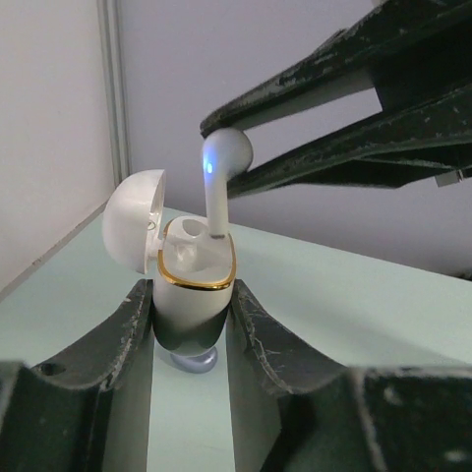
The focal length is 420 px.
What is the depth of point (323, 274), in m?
0.724
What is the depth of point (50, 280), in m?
0.696
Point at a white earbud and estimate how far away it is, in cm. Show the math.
Pixel: (226, 147)
Opposite edges: (227, 128), (227, 234)
Span in pixels = 234 - 128 = 106 px
Physical span ~ 3.0 cm
Distance = focal length * physical span / span in pixels = 420 * 3.0 / 106 = 11.9 cm
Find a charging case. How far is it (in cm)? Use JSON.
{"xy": [195, 256], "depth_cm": 11.7}
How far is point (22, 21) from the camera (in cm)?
60.2
